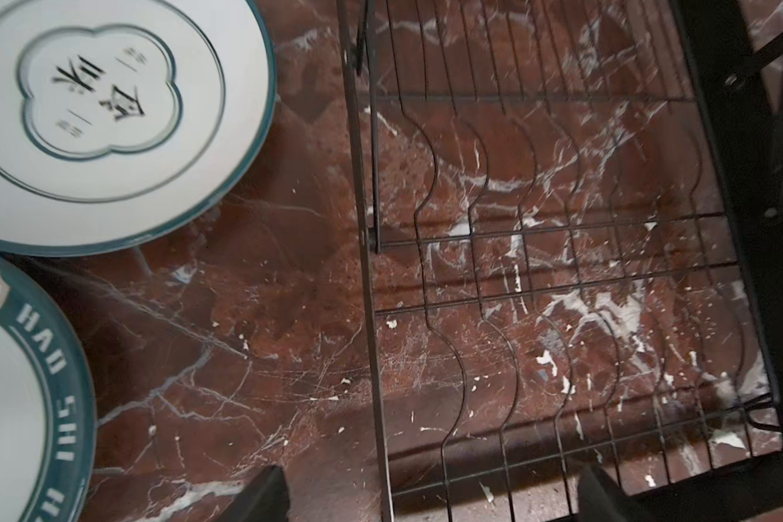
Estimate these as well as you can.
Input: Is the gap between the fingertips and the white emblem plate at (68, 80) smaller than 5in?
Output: no
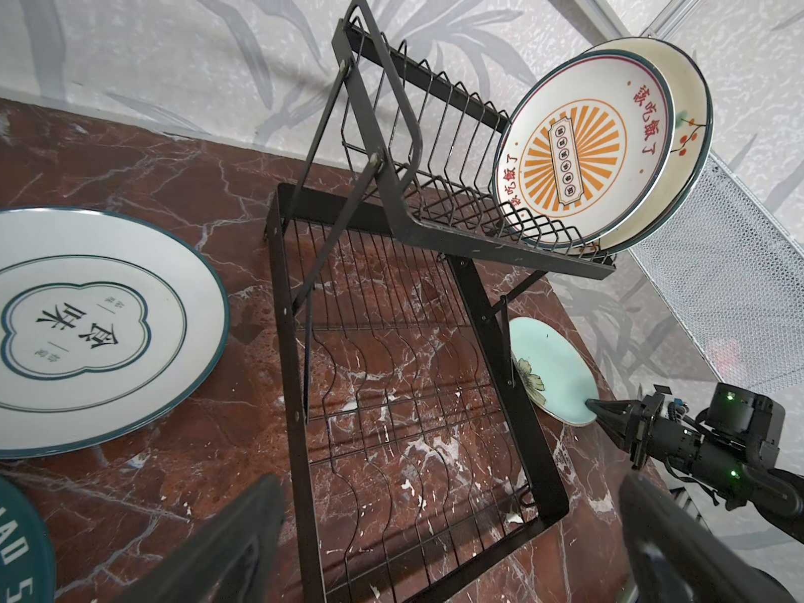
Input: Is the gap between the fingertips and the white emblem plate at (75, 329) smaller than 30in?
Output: yes
